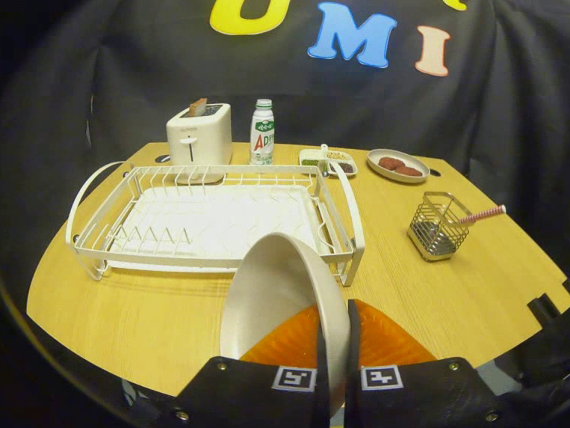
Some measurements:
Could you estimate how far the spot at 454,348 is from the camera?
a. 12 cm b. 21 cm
b.
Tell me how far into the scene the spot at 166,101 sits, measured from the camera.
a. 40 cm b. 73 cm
b.
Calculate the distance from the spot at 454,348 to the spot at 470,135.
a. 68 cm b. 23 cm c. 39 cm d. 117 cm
d.
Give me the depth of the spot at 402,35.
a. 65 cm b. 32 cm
a.
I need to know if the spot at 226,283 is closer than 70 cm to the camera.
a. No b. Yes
b.
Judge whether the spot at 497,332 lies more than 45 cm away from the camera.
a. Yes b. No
b.
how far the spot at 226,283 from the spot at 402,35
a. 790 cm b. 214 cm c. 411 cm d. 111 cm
d.
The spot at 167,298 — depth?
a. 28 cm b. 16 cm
a.
